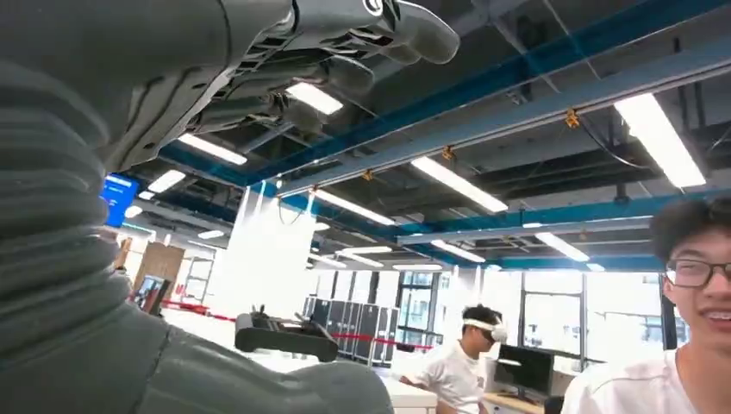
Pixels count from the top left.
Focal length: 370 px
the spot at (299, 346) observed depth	61.8 cm
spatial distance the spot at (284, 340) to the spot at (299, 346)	2.9 cm
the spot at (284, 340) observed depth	60.9 cm
